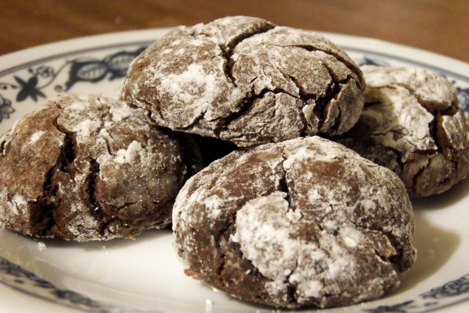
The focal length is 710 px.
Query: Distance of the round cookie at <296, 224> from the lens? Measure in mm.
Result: About 146 millimetres.
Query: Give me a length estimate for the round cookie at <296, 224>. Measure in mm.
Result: About 50 millimetres.
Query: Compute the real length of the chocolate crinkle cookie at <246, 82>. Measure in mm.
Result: About 53 millimetres.
